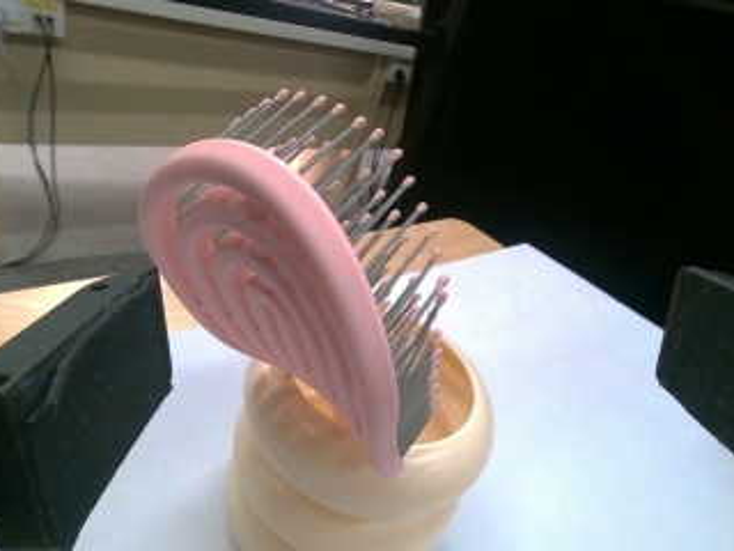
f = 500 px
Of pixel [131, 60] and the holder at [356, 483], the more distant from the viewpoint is pixel [131, 60].
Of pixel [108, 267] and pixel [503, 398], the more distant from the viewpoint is pixel [108, 267].
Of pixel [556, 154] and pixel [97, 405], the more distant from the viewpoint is pixel [556, 154].
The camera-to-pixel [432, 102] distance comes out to 1.4 meters.
